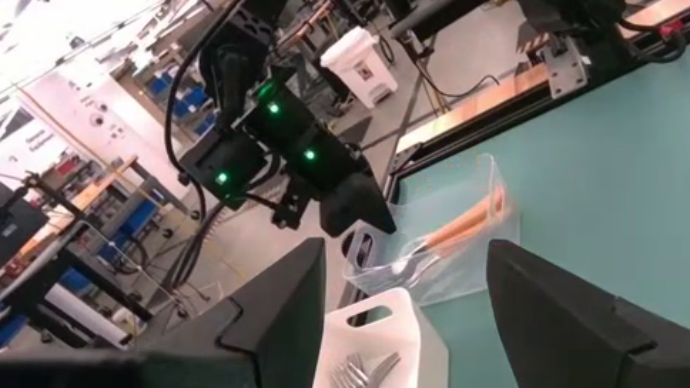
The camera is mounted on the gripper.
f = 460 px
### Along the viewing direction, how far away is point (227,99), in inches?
16.7 inches.

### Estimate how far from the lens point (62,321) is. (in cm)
301.0 centimeters from the camera.

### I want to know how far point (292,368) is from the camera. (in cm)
Estimated at 7.6 centimeters.

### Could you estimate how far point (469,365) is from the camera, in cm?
That's 43.3 centimeters.

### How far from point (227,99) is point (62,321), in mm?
3209 millimeters or so.

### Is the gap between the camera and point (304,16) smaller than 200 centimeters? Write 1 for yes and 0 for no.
0

